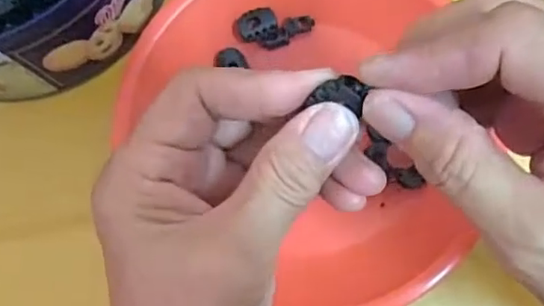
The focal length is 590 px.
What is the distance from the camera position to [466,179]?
17.0 cm

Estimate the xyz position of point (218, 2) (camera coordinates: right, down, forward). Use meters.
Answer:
(-0.029, -0.082, 0.322)

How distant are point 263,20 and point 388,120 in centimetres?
15.9

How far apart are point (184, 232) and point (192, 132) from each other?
0.107 feet

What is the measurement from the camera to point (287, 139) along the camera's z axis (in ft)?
0.619

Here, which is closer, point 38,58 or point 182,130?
point 182,130

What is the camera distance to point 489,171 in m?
0.169

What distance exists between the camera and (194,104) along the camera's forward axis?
189 mm

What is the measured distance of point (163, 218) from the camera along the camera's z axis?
18.3 cm

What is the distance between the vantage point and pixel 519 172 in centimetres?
16.8

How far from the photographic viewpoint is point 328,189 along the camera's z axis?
0.682 ft

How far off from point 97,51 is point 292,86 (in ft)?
0.544

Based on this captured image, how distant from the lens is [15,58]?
290 mm

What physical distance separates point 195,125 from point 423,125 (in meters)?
0.072

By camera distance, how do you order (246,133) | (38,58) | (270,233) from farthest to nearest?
1. (38,58)
2. (246,133)
3. (270,233)

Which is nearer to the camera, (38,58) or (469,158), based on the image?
(469,158)

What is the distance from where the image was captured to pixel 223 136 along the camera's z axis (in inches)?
8.46

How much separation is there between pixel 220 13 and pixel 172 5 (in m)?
0.026

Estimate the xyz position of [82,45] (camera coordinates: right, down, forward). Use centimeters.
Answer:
(-9.9, -5.7, 31.0)

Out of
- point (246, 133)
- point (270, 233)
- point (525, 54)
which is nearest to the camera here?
point (525, 54)

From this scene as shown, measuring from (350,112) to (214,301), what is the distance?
0.239 feet

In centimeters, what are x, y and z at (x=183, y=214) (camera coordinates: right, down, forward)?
(-2.8, 2.0, 18.6)
